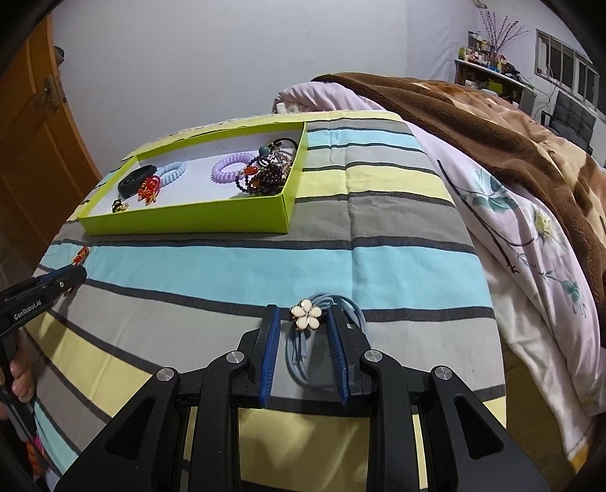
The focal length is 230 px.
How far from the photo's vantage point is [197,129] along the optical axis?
0.383 meters

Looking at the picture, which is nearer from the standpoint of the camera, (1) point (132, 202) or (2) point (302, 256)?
(2) point (302, 256)

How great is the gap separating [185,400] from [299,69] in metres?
1.461

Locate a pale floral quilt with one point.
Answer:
(530, 235)

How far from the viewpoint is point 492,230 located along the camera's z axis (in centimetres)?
23.2

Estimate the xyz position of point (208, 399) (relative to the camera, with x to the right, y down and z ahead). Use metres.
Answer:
(-0.028, 0.044, 0.056)

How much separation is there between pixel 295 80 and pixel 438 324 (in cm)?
141.7

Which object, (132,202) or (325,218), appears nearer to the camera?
(325,218)

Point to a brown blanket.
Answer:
(492,114)

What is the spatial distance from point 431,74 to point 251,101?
58.33 inches

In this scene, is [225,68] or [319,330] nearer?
[319,330]

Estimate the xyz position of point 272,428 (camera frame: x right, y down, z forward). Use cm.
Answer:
(-1.4, 8.5, 8.9)

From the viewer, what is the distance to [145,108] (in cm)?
83.7

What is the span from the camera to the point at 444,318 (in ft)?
0.366

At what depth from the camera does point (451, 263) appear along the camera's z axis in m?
0.133

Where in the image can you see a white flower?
[307, 316]

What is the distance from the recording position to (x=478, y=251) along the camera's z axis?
26.4 centimetres

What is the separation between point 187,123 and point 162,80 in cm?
30.9

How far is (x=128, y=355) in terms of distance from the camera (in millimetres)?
116

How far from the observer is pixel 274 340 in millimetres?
98
